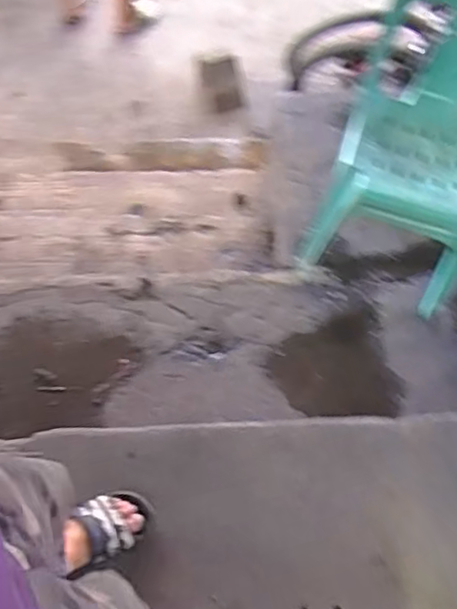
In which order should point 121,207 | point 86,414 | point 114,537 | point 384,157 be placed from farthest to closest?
1. point 121,207
2. point 86,414
3. point 384,157
4. point 114,537

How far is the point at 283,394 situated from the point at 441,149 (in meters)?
0.769

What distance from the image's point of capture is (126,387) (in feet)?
5.495

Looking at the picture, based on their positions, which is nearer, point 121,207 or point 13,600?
point 13,600

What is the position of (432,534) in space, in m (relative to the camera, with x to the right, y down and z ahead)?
(0.438, 0.487, 1.281)

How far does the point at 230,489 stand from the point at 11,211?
158.3 cm

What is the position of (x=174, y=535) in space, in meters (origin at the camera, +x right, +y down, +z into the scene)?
(-0.113, 0.484, 1.275)

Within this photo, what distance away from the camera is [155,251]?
6.838ft

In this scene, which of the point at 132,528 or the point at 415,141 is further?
the point at 415,141

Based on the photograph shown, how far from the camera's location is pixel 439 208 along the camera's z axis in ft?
4.472

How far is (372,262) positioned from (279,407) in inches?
21.99

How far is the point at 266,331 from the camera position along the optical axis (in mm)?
1734

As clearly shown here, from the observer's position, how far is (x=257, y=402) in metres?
1.647

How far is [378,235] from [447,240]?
42.6cm

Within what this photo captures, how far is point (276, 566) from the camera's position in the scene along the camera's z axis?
127.5cm

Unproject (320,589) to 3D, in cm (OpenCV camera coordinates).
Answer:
(19.4, 59.3, 126.4)

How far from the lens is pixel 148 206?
2.404 meters

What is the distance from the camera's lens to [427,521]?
129.0 cm

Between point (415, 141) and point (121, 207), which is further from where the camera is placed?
point (121, 207)

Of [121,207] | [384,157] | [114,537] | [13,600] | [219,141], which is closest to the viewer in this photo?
[13,600]

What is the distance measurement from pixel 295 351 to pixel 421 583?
67.1cm

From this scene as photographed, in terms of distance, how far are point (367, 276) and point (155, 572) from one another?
1037mm

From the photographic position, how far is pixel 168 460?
1330 millimetres
